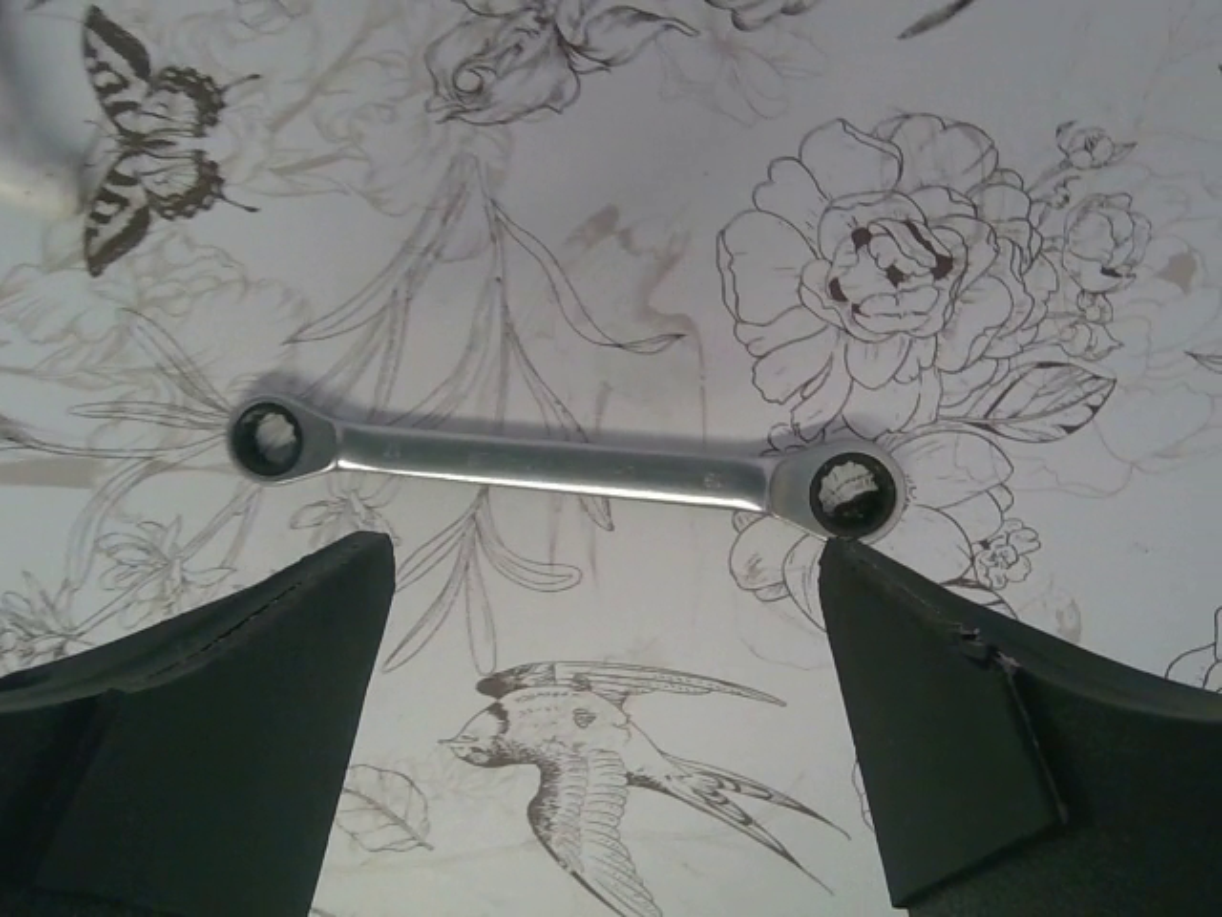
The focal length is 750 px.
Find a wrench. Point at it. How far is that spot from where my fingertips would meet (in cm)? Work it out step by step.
Where the fingertips would meet: at (588, 553), depth ~ 14.9 cm
Wrench: at (829, 488), depth ~ 25.4 cm
Forward = object depth - fingertip depth = 25.4 - 14.9 = 10.5 cm
Right of the fingertips ~ 7.8 cm
Down from the fingertips ~ -0.9 cm
Distance = sqrt(forward**2 + right**2 + down**2) = sqrt(10.5**2 + 7.8**2 + (-0.9)**2) = 13.1 cm
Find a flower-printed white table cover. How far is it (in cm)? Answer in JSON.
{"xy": [745, 228], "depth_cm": 25.1}
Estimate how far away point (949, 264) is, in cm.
24.8
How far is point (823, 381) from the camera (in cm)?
25.4
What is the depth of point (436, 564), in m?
0.269
